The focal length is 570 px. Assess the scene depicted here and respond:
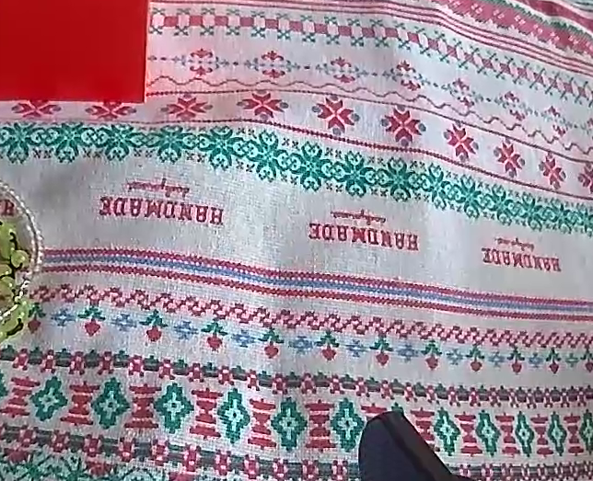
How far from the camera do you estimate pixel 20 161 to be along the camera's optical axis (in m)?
0.179

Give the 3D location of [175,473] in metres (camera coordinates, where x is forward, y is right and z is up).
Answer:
(0.141, -0.030, -0.063)

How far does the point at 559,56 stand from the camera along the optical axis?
0.962 ft

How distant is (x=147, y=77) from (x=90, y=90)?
0.086 ft

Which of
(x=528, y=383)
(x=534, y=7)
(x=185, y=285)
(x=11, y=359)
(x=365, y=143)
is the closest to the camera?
(x=11, y=359)

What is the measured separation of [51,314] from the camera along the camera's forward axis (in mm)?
165

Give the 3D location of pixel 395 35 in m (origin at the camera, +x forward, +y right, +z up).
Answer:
(0.254, 0.051, 0.095)

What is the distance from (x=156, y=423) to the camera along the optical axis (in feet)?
0.488

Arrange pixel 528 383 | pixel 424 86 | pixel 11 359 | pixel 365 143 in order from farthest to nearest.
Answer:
pixel 424 86
pixel 365 143
pixel 528 383
pixel 11 359

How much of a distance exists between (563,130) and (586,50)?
8.0cm

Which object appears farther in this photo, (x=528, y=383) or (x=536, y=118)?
(x=536, y=118)

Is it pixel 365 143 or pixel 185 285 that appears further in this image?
pixel 365 143

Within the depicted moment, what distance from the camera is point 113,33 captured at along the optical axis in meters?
0.177

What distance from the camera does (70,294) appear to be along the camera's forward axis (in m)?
0.169

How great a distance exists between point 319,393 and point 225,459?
1.50 inches

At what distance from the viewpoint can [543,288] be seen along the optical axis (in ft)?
0.709

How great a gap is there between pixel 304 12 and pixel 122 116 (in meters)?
0.108

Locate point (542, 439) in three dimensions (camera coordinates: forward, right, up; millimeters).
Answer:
(187, 96, -69)

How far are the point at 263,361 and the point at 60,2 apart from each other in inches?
5.24

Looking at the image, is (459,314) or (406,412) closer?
(406,412)

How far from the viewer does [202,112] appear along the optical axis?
8.20 inches

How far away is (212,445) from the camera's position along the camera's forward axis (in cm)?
15.2

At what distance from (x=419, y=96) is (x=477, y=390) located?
0.404ft
